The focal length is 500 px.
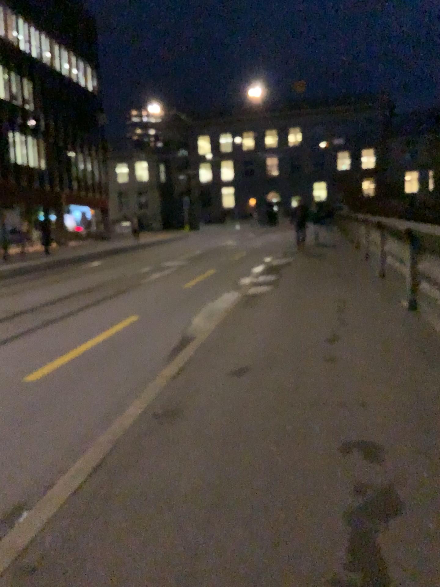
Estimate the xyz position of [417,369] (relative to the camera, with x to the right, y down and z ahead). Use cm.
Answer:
(164, 68, 411)

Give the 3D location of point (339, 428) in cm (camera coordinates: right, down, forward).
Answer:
(77, 91, 318)

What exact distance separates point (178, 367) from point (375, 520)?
9.48 feet

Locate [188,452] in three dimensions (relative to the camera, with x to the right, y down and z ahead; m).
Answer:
(-0.19, 1.01, 3.04)

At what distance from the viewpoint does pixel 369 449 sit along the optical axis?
2.88 meters

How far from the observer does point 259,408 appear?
12.0 ft

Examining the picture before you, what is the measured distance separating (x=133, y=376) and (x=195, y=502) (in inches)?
94.3

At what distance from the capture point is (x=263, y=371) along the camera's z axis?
14.7ft

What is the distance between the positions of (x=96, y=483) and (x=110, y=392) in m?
1.68

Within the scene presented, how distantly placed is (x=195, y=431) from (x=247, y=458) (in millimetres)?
541

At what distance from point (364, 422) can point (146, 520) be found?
5.19ft

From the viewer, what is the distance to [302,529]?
2211 millimetres

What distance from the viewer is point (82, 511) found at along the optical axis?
250 cm

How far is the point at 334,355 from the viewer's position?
476 cm

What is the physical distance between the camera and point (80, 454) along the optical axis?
3285 millimetres

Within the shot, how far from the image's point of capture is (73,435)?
357cm

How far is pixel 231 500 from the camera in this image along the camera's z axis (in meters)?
2.49
